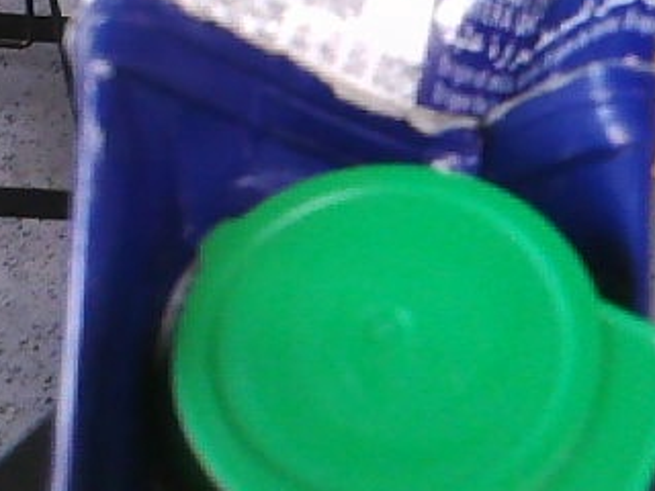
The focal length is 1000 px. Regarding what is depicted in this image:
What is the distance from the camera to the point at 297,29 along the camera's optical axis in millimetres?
79

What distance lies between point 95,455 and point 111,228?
0.015 metres

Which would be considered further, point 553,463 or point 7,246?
point 7,246

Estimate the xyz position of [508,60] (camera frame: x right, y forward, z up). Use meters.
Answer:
(0.015, 0.081, 0.015)

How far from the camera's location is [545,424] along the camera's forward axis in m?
0.068

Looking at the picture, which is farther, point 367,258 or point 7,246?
point 7,246

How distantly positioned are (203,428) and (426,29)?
0.116 feet

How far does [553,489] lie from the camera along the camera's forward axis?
0.227 ft

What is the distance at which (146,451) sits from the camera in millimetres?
76

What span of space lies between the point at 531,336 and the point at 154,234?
28 mm

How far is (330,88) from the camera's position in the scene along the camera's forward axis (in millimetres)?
80

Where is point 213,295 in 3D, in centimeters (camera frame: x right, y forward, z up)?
(-0.8, 7.2, -0.3)

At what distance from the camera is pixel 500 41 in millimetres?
81

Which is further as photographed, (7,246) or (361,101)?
(7,246)

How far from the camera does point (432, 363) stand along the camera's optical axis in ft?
0.230

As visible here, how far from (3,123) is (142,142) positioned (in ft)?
1.250

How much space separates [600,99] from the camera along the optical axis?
0.242 ft

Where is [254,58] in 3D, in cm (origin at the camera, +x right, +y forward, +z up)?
(-0.6, 7.7, 1.5)

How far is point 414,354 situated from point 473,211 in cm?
1.1

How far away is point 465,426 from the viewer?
6.9cm
